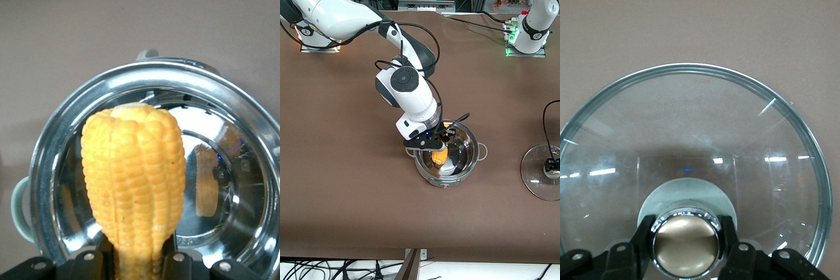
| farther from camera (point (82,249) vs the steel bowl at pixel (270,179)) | the steel bowl at pixel (270,179) |
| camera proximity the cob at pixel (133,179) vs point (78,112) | the cob at pixel (133,179) |
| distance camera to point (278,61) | 28.8 centimeters |
